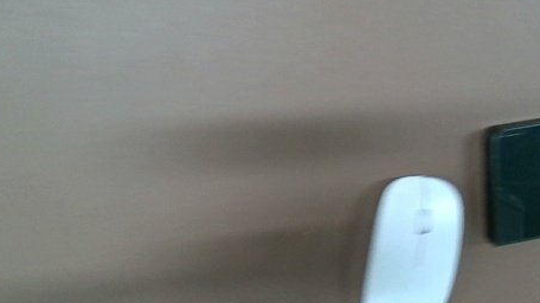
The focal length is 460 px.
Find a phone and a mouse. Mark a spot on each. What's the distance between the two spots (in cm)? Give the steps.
Phone: pixel (539, 179), depth ≈ 32.1 cm
Mouse: pixel (412, 252), depth ≈ 31.7 cm
Offset in the image plane ≈ 10.3 cm
Depth offset = 32.1 - 31.7 = 0.4 cm
Straight-line distance = √(offset in the image plane² + depth offset²) = √(10.3² + 0.4²) = 10.3 cm
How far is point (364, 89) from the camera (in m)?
0.30
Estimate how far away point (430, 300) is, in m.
0.33
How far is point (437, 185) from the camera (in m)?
0.31
